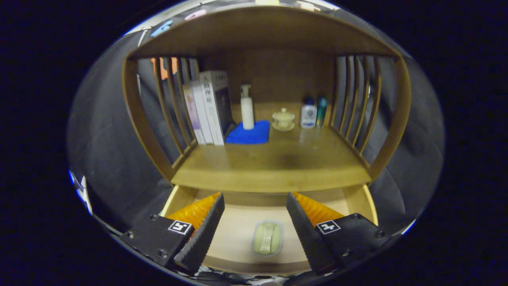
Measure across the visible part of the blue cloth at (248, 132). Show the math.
Actual span ≈ 13.8 cm
Opposite edges: (229, 134), (269, 131)
Span in the image = √((269 − 229)² + (134 − 131)²) = 40 px
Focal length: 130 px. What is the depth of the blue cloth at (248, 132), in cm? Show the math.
Depth = focal length × actual span / span in the image = 130 × 13.8 / 40 = 44.9 cm
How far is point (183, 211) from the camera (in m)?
0.087
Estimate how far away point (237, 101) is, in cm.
47.1
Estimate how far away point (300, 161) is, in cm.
31.5
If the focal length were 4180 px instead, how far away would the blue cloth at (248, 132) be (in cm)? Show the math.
Depth = focal length × actual span / span in the image = 4180 × 13.8 / 40 = 1442.1 cm
